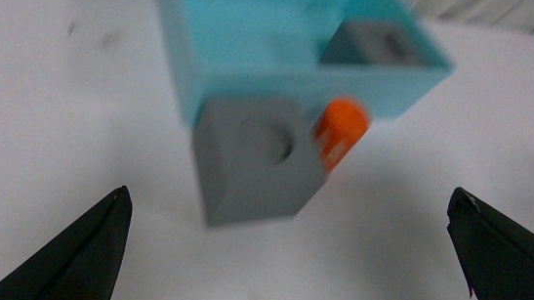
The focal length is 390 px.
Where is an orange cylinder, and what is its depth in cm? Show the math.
Pixel: (343, 123)
Edges: (320, 116), (352, 145)
Size in pixels = sqrt((352 - 320)^2 + (145 - 116)^2) = 43 px
Real size: about 4.1 cm
Distance from the camera = focal length * real size / size in pixels = 390 * 4.1 / 43 = 37.2 cm
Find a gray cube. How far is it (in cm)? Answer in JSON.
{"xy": [261, 171], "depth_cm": 31.6}
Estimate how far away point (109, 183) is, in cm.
36.0
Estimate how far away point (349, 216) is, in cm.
40.9
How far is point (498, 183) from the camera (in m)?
0.511
